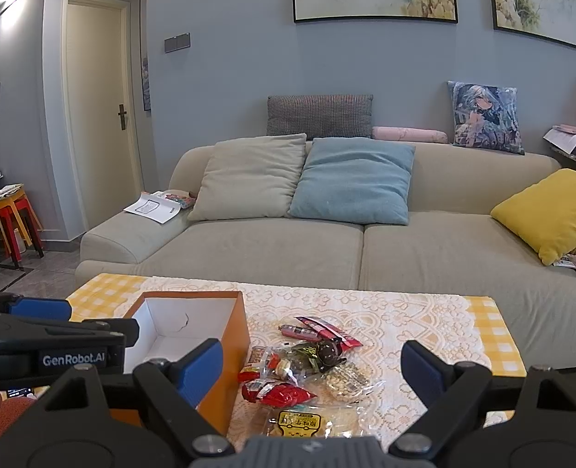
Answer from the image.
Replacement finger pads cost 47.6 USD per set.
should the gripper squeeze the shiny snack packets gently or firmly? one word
gently
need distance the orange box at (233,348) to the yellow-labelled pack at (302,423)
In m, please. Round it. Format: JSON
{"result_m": 0.2}
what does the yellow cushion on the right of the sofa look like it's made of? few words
soft fabric
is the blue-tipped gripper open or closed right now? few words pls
it's open
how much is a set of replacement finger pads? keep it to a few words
47.6 USD
